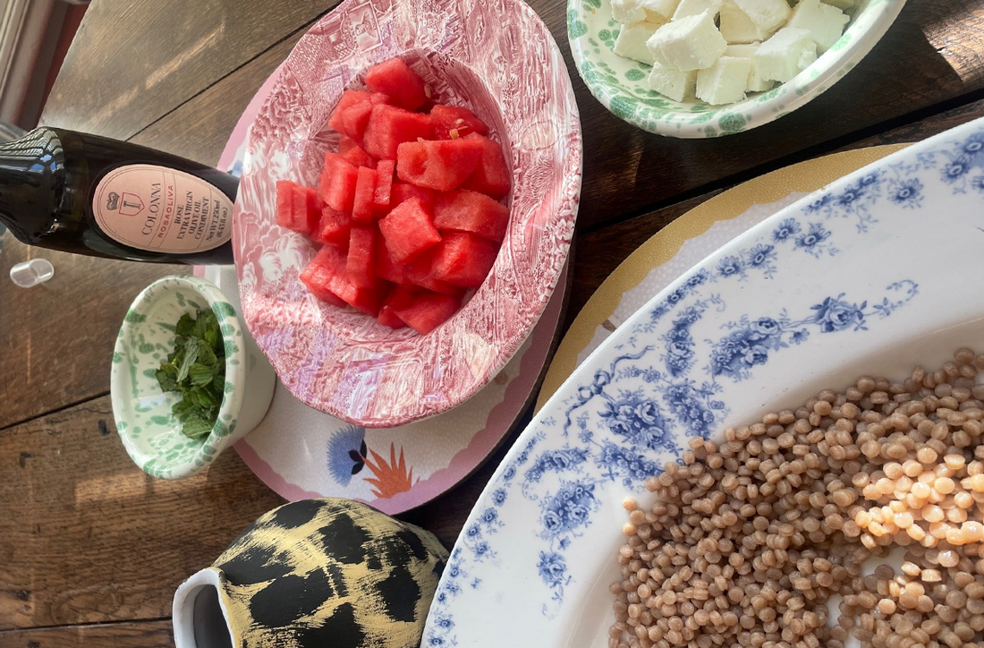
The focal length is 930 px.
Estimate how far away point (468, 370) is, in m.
0.408
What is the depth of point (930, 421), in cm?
34.2
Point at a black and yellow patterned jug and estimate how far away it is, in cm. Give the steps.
Position in the image: (314, 583)
Endpoints: (174, 605), (445, 559)
Apparent size = sqrt((445 - 174)^2 + (605 - 559)^2) = 275 px
Actual size ≈ 11.7 cm
Depth = focal length * actual size / apparent size = 930 * 11.7 / 275 = 39.6 cm
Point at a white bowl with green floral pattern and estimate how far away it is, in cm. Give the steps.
Position in the image: (156, 405)
Endpoints: (179, 477), (185, 277)
Apparent size = sqrt((185 - 179)^2 + (477 - 277)^2) = 200 px
Actual size ≈ 10.9 cm
Depth = focal length * actual size / apparent size = 930 * 10.9 / 200 = 50.7 cm
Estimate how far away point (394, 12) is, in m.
0.455
